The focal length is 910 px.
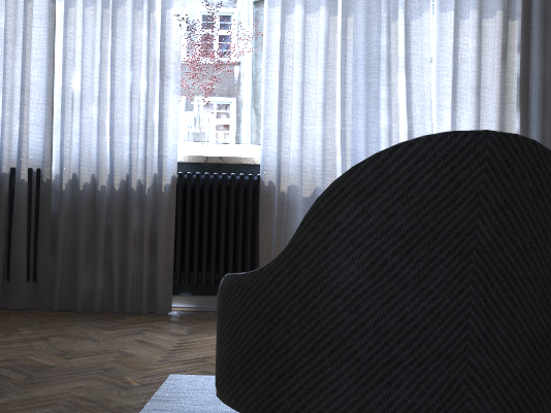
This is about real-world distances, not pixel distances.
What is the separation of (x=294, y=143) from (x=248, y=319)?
11.0ft

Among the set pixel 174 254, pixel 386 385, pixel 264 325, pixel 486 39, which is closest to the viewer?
pixel 386 385

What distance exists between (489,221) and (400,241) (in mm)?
132

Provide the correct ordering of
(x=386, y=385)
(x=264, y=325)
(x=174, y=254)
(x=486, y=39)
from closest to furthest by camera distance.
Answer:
(x=386, y=385), (x=264, y=325), (x=486, y=39), (x=174, y=254)

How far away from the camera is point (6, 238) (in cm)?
491

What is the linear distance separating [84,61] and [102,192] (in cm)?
69

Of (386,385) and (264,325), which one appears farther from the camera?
(264,325)

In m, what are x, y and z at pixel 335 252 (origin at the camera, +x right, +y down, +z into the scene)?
(0.09, 0.07, 1.34)

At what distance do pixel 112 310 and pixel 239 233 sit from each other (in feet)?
2.54

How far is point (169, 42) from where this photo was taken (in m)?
4.76

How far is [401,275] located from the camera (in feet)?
4.31

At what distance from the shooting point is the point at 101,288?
15.8ft

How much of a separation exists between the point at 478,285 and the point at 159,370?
2.32 metres

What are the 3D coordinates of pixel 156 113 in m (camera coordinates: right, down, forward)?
(-0.62, -0.49, 4.82)

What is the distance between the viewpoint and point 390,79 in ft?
15.3

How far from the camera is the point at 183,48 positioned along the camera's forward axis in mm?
5183

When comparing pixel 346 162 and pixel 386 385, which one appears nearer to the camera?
pixel 386 385

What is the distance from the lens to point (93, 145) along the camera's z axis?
484cm

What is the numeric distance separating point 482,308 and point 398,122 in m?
3.41

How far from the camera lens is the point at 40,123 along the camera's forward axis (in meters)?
4.88

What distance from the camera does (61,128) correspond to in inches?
189

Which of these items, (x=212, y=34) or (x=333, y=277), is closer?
(x=333, y=277)

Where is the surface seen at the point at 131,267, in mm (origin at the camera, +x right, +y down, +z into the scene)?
(-740, 313, 4800)
